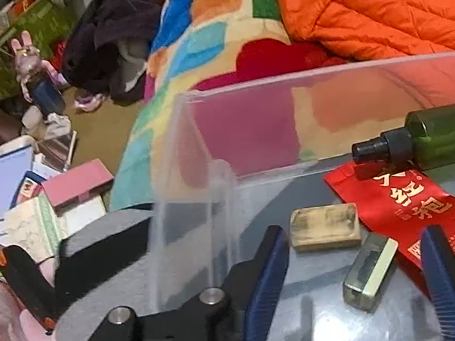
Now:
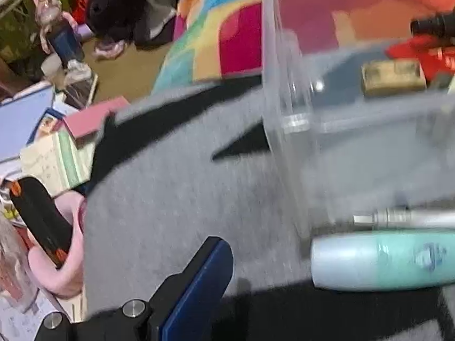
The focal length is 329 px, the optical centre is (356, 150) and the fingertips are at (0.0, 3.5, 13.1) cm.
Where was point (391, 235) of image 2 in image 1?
out of view
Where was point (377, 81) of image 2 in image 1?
[304, 236]
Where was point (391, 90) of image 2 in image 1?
[320, 247]
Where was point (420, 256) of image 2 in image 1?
out of view
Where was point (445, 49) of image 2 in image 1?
[392, 176]
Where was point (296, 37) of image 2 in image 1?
[229, 164]
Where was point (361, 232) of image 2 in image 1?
out of view
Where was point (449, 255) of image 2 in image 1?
out of view
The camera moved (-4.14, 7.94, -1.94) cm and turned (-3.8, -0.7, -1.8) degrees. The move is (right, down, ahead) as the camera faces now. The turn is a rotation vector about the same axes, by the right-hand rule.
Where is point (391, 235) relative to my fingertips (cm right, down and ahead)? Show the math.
Match in image 1: out of view, so can't triangulate
Depth ≈ 13.6 cm
Right of the camera = (x - centre x) × depth / focal length = (391 - 356) × 13.6 / 329 = 1.4 cm
Down from the camera = (y - centre y) × depth / focal length = (235 - 150) × 13.6 / 329 = 3.5 cm
Offset = (right, down, depth) - fingertips = (1.4, 3.5, 13.6) - (0.0, 3.5, 13.1) = (1.4, 0.0, 0.5) cm
Is that point where the fingertips would close? yes
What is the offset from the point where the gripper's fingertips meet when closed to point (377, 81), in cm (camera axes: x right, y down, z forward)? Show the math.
Match in image 1: (304, 236)
Lens distortion: small
Corrected for the turn = (304, 236) rotated by (3.8, 0.7, 1.8) degrees = (307, 211)
Shift in y = 211 - 81 = 130 px
Pixels from centre = 211 - 150 = 61 px
Depth = (focal length × move down - pixels from centre × move ahead) / shift = (329 × 7.94 - 61 × (-1.94)) / 130 = (2612.26 - (-118.34)) / 130 = 2730.6 / 130 = 21.0 cm
Right of the camera = (x - centre x) × depth / focal length = (377 - 356) × 21.0 / 329 = 1.3 cm
Down from the camera = (y - centre y) × depth / focal length = (81 - 150) × 21.0 / 329 = -4.4 cm
Offset = (right, down, depth) - fingertips = (1.3, -4.4, 21.0) - (0.0, 3.5, 13.1) = (1.3, -7.9, 7.9) cm
Is that point where the fingertips would close? no
